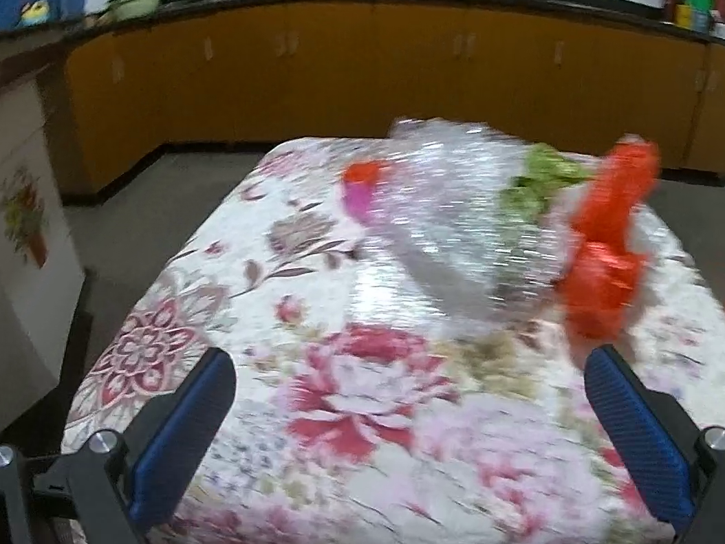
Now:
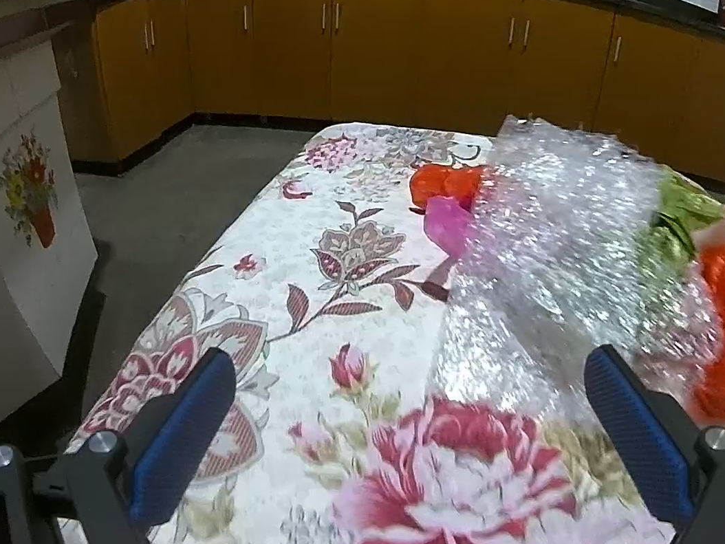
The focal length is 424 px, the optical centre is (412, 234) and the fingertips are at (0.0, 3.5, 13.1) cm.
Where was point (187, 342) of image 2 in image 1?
[171, 302]
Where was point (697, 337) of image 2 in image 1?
[548, 265]
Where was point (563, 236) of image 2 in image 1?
[440, 200]
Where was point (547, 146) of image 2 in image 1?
[432, 137]
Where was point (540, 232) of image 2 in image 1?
[423, 199]
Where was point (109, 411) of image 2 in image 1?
[113, 353]
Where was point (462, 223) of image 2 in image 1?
[367, 201]
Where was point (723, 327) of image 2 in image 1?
[575, 257]
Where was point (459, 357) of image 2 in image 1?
[367, 294]
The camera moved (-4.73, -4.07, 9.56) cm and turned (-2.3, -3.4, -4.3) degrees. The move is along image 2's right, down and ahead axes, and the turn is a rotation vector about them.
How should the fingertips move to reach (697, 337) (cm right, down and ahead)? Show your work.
In image 1: (548, 265)
Lens distortion: too large to triangulate
Estimated depth ≈ 18.8 cm
Right of the camera ≈ 15.6 cm
Down from the camera ≈ 5.6 cm
Offset = (right, down, depth) - fingertips = (15.6, 5.6, 18.8) - (0.0, 3.5, 13.1) = (15.6, 2.1, 5.7) cm
Would closing now pinch that exact spot? no
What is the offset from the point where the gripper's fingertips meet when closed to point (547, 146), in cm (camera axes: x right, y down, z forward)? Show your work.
In image 1: (432, 137)
Lens distortion: too large to triangulate
Estimated depth ≈ 28.0 cm
Right of the camera ≈ 9.5 cm
Down from the camera ≈ -6.1 cm
Offset = (right, down, depth) - fingertips = (9.5, -6.1, 28.0) - (0.0, 3.5, 13.1) = (9.5, -9.6, 14.9) cm
Would closing now pinch that exact spot? no
